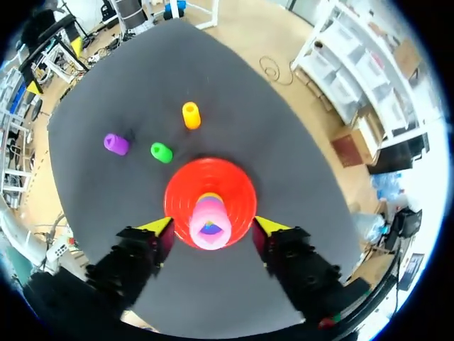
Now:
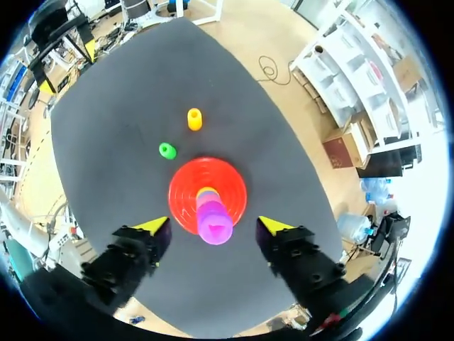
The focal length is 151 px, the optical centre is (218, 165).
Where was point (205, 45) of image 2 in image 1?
[201, 43]
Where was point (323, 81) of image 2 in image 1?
[326, 77]
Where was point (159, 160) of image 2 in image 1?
[155, 163]
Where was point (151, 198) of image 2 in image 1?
[147, 206]
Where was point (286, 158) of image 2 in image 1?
[297, 155]
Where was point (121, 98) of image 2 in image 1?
[116, 101]
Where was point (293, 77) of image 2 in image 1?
[295, 76]
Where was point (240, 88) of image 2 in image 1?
[241, 82]
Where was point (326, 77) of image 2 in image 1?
[329, 73]
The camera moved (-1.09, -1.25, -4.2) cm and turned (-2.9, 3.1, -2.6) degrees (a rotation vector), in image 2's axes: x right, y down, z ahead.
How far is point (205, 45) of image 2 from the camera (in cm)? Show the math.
In image 1: (201, 43)
Lens distortion: too large to triangulate
Depth ≈ 35.5 cm
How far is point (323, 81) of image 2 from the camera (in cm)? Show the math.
In image 1: (326, 77)
Lens distortion: too large to triangulate
Depth ≈ 105.2 cm
